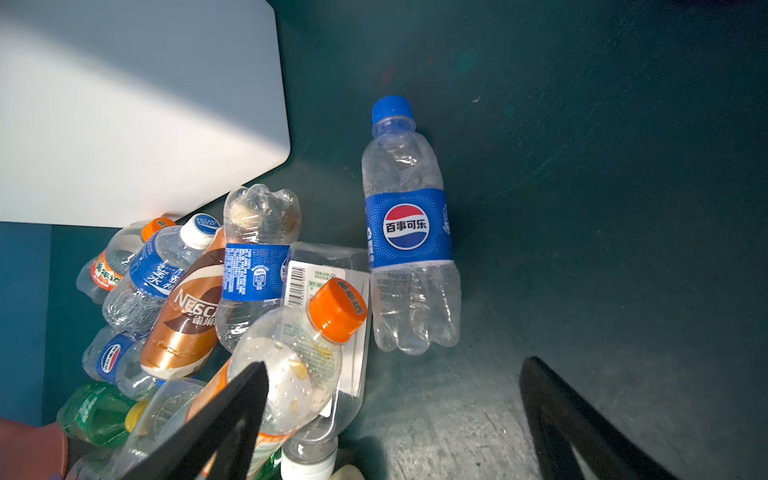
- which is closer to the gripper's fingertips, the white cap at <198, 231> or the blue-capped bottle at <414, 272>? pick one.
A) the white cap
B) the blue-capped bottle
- B
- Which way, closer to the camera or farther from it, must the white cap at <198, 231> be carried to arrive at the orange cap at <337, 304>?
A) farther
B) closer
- B
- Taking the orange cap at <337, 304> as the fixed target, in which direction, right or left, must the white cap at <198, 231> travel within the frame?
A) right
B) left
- A
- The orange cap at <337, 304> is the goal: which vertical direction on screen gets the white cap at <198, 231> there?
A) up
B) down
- B
